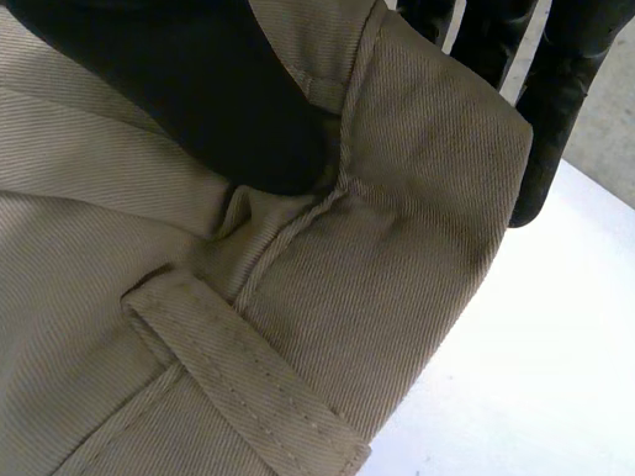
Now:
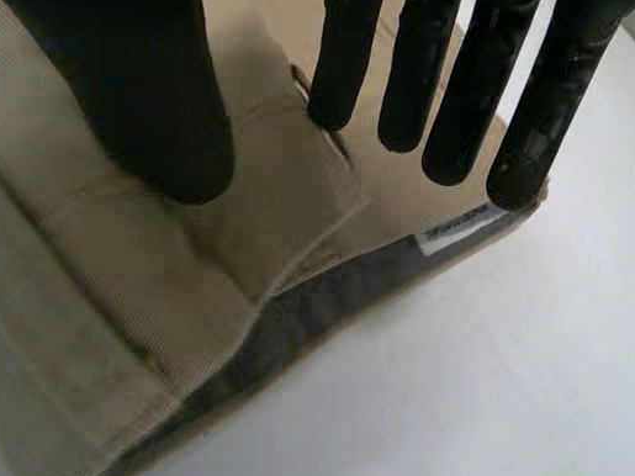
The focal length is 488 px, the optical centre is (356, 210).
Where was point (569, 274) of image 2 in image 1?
[526, 396]
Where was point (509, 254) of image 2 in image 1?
[447, 406]
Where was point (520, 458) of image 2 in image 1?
out of view
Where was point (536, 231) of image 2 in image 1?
[465, 349]
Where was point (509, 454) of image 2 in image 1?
out of view
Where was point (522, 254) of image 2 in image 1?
[462, 397]
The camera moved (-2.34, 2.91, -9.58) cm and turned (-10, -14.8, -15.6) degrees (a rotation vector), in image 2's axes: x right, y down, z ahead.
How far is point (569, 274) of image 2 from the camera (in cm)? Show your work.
In image 1: (526, 396)
Lens distortion: small
With the camera's turn undone = (526, 396) rotated by (10, 14.8, 15.6) degrees = (616, 378)
Parallax in y = 378 - 274 = 104 px
Pixels from centre = 378 - 210 = 168 px
Depth = (focal length * move down - pixels from centre * move ahead) / parallax = (488 * 2.91 - 168 * (-9.58)) / 104 = (1420.08 - (-1609.44)) / 104 = 3029.52 / 104 = 29.1 cm
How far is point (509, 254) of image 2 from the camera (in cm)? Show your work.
In image 1: (447, 406)
Lens distortion: small
With the camera's turn undone = (447, 406) rotated by (10, 14.8, 15.6) degrees = (529, 357)
Parallax in y = 357 - 254 = 103 px
Pixels from centre = 357 - 210 = 147 px
Depth = (focal length * move down - pixels from centre * move ahead) / parallax = (488 * 2.91 - 147 * (-9.58)) / 103 = (1420.08 - (-1408.26)) / 103 = 2828.34 / 103 = 27.5 cm
